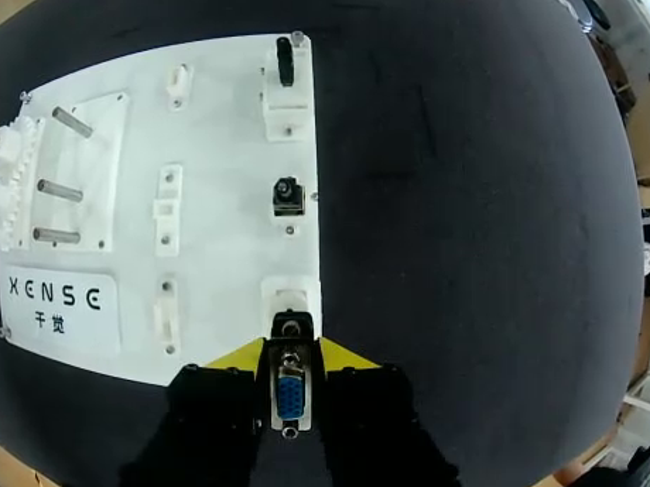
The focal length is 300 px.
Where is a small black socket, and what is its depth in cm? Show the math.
Location: (288, 196)
Edge pixels: (288, 177), (288, 215)
Apparent size = 215 − 177 = 38 px
True size ≈ 2.1 cm
Distance = focal length × true size ÷ apparent size = 300 × 2.1 ÷ 38 = 16.6 cm
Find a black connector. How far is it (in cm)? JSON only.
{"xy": [288, 59], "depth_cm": 14.1}
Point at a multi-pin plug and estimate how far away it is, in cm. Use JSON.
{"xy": [291, 401], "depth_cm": 8.7}
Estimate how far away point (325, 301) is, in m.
0.18
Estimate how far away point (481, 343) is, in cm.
18.3
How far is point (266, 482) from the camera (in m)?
0.17
